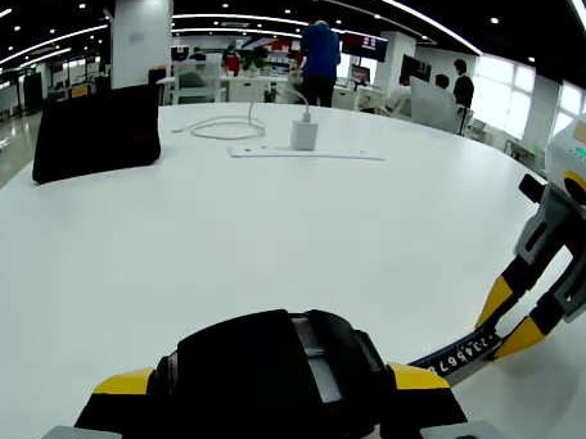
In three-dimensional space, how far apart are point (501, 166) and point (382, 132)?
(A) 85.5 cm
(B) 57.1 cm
(B) 57.1 cm
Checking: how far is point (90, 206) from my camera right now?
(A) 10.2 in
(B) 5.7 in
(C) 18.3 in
(A) 10.2 in
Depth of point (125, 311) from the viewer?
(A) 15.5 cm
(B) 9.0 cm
(A) 15.5 cm
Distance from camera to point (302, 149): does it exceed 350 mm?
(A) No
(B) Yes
(B) Yes
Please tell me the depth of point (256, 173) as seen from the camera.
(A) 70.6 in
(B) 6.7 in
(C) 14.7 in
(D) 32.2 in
(C) 14.7 in
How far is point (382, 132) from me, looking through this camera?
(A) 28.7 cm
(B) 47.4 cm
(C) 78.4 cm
(C) 78.4 cm
